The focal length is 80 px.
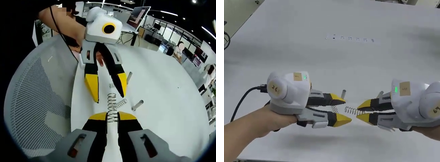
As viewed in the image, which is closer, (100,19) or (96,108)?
(100,19)

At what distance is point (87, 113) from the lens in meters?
0.20

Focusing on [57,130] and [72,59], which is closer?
[57,130]

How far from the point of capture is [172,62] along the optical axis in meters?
0.61

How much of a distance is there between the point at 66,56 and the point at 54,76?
0.11 metres

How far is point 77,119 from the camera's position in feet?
0.59

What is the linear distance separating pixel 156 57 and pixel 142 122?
0.58m

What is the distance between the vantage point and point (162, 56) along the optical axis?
0.64 m

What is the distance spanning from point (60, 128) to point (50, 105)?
74 mm

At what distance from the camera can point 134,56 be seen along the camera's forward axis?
478mm

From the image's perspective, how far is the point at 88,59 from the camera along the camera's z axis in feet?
0.44

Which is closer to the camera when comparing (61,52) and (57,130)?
(57,130)

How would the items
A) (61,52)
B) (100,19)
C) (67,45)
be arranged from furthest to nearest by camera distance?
(67,45), (61,52), (100,19)

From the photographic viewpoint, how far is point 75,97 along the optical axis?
0.743ft

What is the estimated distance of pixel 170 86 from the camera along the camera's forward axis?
1.089ft

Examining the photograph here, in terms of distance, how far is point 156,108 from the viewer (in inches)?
9.15

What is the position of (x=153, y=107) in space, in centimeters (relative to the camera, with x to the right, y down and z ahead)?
(17.3, 10.3, 23.5)

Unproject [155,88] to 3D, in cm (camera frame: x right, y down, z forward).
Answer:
(21.9, 3.6, 30.1)

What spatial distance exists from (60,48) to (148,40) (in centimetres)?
500.2

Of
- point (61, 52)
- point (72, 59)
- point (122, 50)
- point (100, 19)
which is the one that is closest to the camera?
point (100, 19)

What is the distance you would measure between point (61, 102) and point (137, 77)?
1.077 ft

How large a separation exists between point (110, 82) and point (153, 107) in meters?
0.20

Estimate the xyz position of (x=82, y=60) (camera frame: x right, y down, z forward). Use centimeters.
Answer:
(-4.8, -3.7, 13.1)
